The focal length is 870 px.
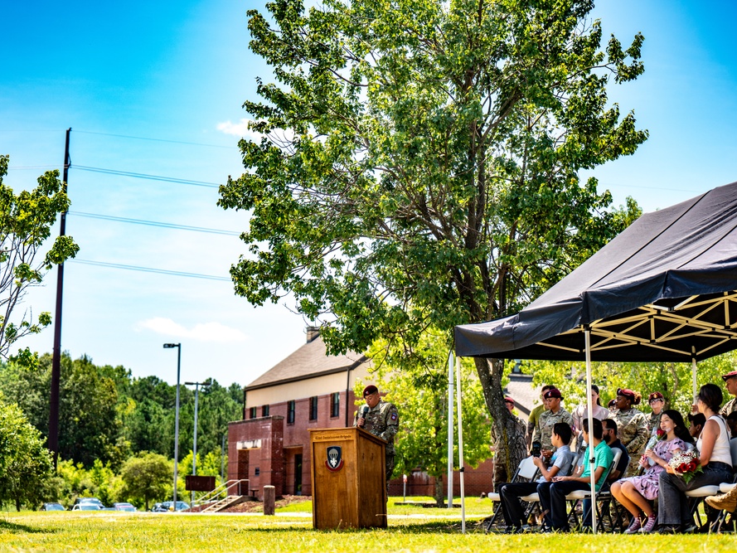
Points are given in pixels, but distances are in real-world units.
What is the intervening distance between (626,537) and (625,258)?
4.04m

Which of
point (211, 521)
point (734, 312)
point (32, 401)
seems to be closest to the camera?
point (734, 312)

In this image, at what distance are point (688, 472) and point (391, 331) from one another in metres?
9.02

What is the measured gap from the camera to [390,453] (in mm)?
13726

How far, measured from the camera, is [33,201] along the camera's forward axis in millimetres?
19159

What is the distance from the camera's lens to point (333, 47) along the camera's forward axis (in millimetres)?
18455

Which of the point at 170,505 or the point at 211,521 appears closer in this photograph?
the point at 211,521

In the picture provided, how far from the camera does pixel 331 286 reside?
17.1 m

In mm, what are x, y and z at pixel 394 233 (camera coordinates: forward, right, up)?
(17905, 532, 891)

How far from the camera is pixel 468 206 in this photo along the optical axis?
17886 mm

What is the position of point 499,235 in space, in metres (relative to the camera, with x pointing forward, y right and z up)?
(17.31, 2.62, 0.83)

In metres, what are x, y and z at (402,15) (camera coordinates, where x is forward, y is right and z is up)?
(17.39, 0.68, 5.24)

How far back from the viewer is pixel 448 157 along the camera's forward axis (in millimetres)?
17012

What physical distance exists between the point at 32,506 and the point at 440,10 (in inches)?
865

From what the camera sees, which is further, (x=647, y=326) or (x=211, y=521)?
(x=211, y=521)

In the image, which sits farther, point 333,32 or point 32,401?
point 32,401

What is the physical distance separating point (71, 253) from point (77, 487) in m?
57.7

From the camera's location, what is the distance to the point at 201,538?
11263 mm

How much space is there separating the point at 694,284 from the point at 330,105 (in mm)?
10731

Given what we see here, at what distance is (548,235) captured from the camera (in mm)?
16445

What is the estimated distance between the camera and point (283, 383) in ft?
203

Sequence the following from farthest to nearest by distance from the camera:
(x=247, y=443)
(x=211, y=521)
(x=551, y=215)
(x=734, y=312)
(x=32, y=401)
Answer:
(x=32, y=401) > (x=247, y=443) > (x=211, y=521) > (x=551, y=215) > (x=734, y=312)

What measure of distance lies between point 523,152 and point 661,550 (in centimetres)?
1157
